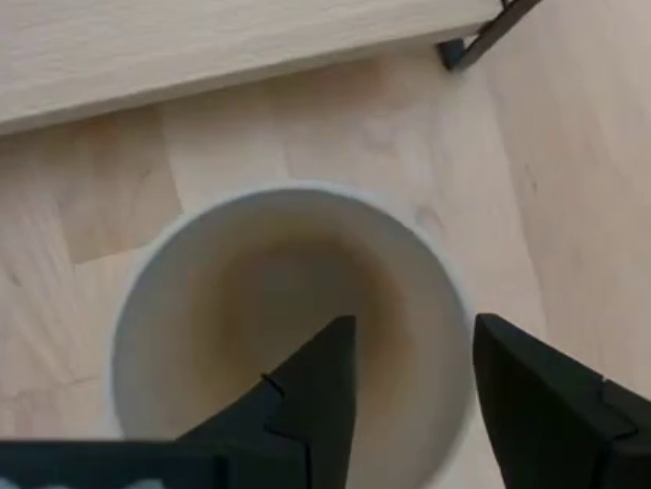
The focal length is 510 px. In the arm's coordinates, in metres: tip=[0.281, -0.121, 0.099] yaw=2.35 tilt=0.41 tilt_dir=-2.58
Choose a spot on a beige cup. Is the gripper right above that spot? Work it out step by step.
Beige cup: at (280, 279)
Spot straight below the gripper: (365, 304)
Offset right in the image ~ -0.033 m
Offset up in the image ~ 0.012 m
Image right, in the arm's axes = (cos(yaw), sin(yaw)) = (cos(2.35), sin(2.35)) = (-0.703, 0.711)
Image up, in the arm's axes = (-sin(yaw), cos(yaw)) = (-0.711, -0.703)
Move = offset right * image right + offset up * image up = -0.033 * (-0.703, 0.711) + 0.012 * (-0.711, -0.703) = (0.015, -0.032) m
New position = tip + move = (0.281, -0.121) + (0.015, -0.032) = (0.296, -0.153) m
Distance to move = sqrt(0.015**2 + (-0.032)**2) = 0.035 m
Lined up (within 0.02 m)? 0.035 >= 0.02, so no
